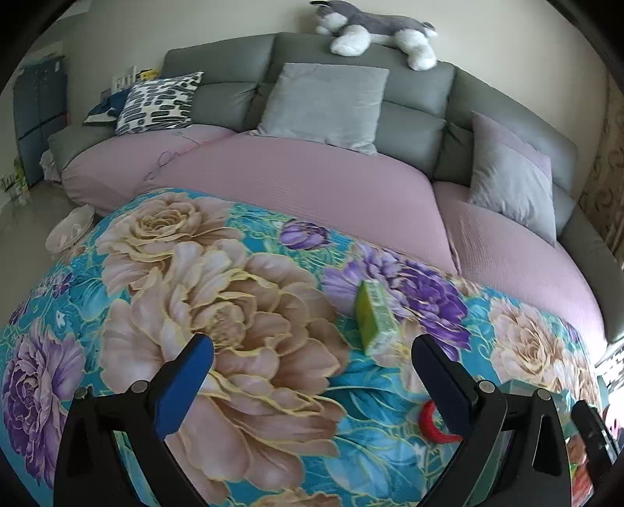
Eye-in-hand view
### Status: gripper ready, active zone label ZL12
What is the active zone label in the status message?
ZL12

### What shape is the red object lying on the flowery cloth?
Round, like a ring

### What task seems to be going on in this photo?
A two-fingered gripper seems to be reaching over a table to pick up something from it.

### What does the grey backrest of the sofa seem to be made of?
Leather or imitation leather

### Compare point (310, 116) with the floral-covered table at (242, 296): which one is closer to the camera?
Going with the floral-covered table at (242, 296).

